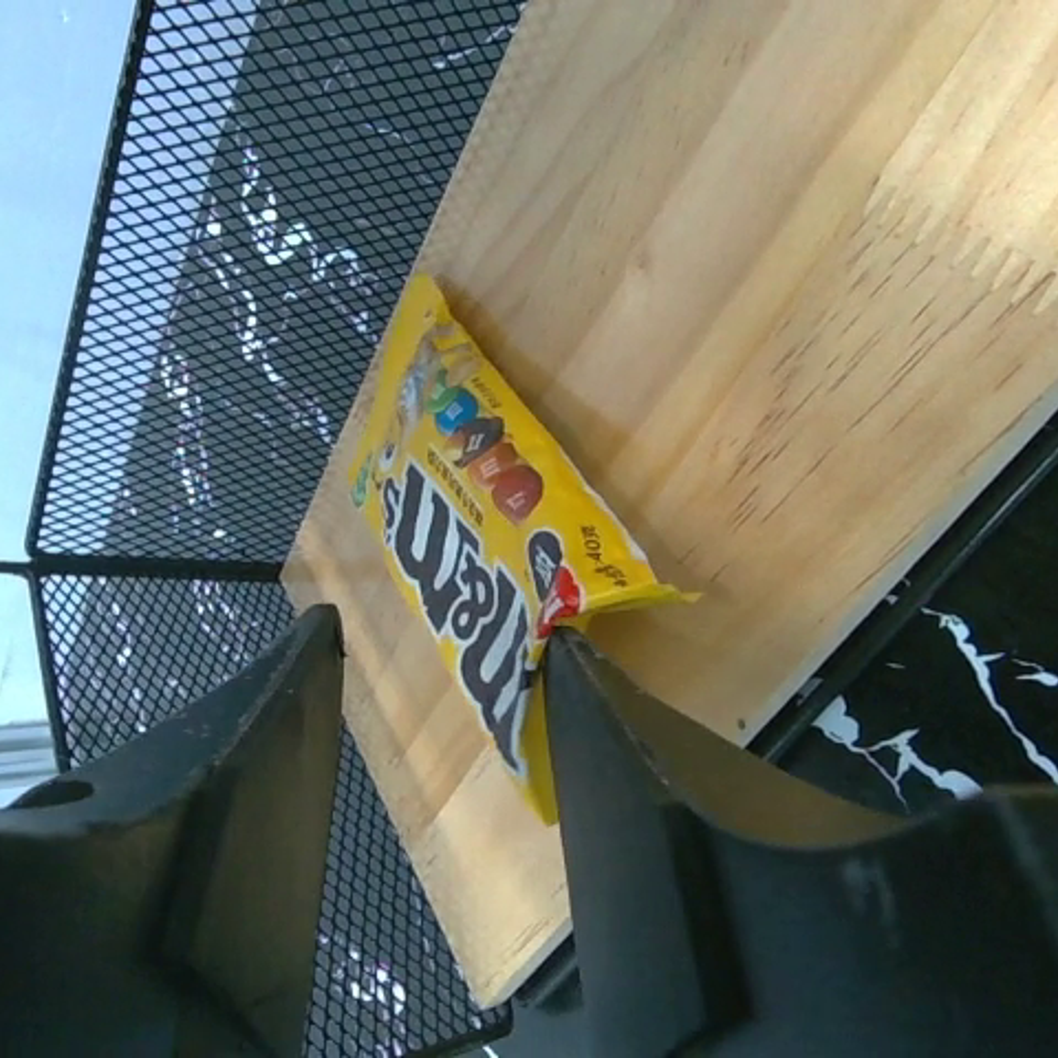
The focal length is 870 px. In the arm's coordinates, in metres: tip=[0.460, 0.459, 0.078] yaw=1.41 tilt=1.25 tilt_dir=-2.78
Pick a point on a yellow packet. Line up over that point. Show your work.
Yellow packet: at (503, 545)
Spot straight below the gripper: (513, 648)
Offset right in the picture ≈ -0.004 m
Offset up in the picture ≈ 0.020 m
Picture right, in the arm's axes = (cos(yaw), sin(yaw)) = (cos(1.41), sin(1.41)) = (0.160, 0.987)
Picture up, in the arm's axes = (-sin(yaw), cos(yaw)) = (-0.987, 0.160)
Move = offset right × picture right + offset up × picture up = -0.004 × (0.160, 0.987) + 0.020 × (-0.987, 0.160) = (-0.020, -0.001) m
New position = tip + move = (0.460, 0.459) + (-0.020, -0.001) = (0.440, 0.458) m
Distance to move = √((-0.020)² + (-0.001)²) = 0.02002 m
Lined up to begin with (within 0.02 m)? 0.02002 ≥ 0.02, so no
